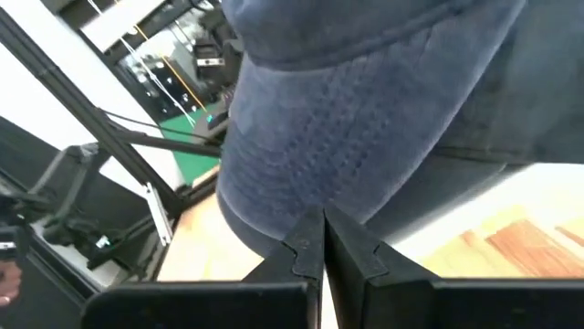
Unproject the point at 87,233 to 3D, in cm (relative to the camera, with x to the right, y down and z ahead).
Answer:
(-52.1, 17.0, 72.5)

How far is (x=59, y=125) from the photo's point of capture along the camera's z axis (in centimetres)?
289.4

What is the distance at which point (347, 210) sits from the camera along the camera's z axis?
11.9 cm

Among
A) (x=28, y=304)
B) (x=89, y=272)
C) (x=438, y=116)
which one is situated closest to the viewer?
(x=438, y=116)

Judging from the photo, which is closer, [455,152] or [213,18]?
[455,152]

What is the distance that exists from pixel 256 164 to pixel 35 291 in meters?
3.043

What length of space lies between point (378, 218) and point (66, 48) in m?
4.009

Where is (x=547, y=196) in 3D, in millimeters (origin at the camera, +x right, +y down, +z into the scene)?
(218, 27, 256)

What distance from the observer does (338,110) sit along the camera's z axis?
0.361 feet

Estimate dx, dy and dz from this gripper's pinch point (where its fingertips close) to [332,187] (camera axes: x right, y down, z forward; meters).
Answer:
(0.003, -0.009, 0.009)

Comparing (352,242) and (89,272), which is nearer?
(352,242)

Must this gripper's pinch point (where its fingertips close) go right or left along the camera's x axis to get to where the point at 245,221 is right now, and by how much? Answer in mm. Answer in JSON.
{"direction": "left", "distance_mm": 37}

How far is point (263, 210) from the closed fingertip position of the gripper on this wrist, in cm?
4.2

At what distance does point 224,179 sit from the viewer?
163 mm

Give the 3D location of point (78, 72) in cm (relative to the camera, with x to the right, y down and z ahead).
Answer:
(-233.0, -97.5, 310.3)

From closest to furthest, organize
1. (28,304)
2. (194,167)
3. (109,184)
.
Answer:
(28,304)
(109,184)
(194,167)

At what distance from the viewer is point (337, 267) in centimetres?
8.1

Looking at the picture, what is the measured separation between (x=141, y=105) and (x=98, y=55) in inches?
26.77

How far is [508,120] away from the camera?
9.6 cm

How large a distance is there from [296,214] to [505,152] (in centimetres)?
8.3

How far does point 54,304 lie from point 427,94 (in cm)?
313.7

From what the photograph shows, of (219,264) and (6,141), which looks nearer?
(219,264)

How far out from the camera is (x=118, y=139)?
633 mm

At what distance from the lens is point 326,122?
113 mm

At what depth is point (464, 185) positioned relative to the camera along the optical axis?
0.115 metres

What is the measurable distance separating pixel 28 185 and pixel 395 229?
10.027ft

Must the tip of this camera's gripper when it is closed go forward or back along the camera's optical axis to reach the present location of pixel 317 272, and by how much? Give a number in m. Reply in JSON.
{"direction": "back", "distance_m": 0.049}
